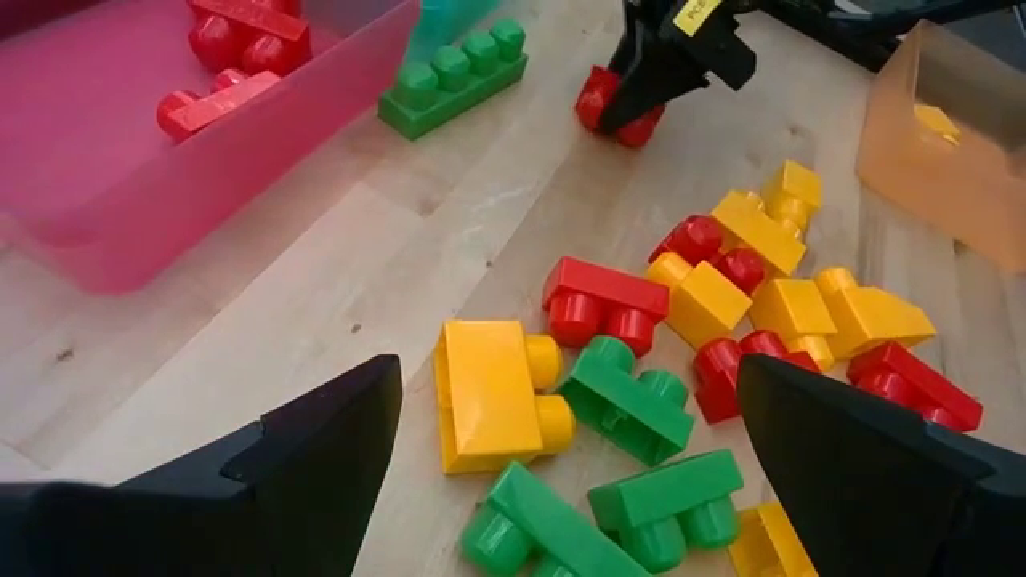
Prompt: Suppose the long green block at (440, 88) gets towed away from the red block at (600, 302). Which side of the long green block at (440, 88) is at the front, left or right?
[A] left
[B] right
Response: A

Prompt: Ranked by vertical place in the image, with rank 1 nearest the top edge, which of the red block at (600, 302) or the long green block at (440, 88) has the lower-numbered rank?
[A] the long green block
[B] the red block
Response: A

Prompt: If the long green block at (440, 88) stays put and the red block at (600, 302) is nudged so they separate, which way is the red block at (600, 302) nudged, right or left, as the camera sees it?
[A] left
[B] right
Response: B

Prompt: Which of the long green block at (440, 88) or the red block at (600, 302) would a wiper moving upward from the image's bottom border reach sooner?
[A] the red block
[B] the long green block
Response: A

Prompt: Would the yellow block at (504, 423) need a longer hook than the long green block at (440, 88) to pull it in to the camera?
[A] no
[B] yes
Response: A

